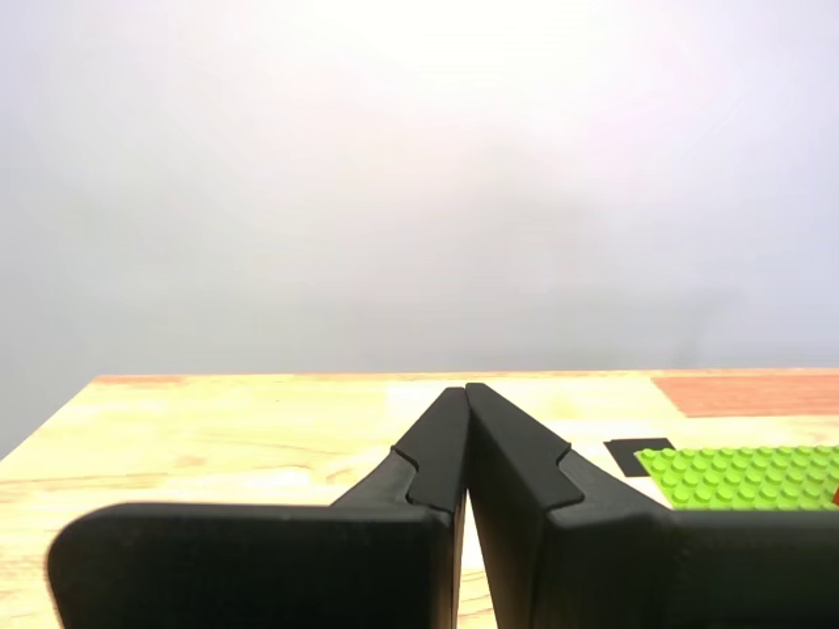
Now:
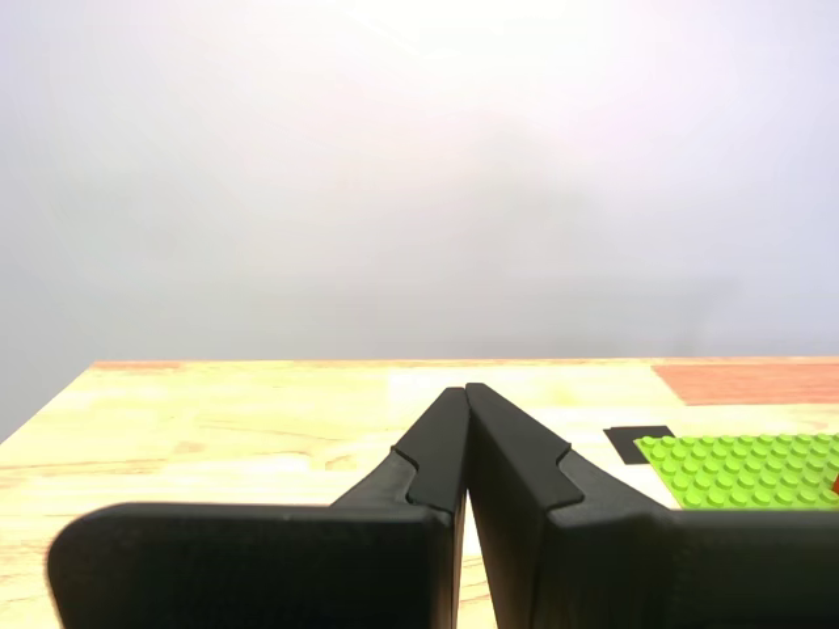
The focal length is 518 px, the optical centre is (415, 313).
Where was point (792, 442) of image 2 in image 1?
[792, 454]
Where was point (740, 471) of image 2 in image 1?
[740, 483]
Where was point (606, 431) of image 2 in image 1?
[606, 444]
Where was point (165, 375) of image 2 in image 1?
[167, 389]
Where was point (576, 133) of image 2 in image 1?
[574, 147]
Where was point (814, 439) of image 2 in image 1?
[814, 451]
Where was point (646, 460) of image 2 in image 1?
[647, 473]
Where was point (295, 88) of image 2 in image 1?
[296, 104]
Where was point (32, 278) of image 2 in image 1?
[34, 292]
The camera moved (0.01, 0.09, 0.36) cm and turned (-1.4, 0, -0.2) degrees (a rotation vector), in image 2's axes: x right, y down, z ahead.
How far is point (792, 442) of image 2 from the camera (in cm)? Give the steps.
Match in image 1: (792, 454)
Lens distortion: small
With the camera's turn undone = (792, 454) rotated by (1.4, 0, 0.2) degrees = (789, 442)
Disparity in x = 789 − 792 = -3 px, too small to triangulate
Estimated depth ≈ 40.8 cm
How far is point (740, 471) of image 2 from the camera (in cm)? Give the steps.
Match in image 1: (740, 483)
Lens distortion: small
With the camera's turn undone = (740, 483) rotated by (1.4, 0, 0.2) degrees = (737, 470)
Disparity in x = 737 − 740 = -3 px, too small to triangulate
Estimated depth ≈ 37.3 cm
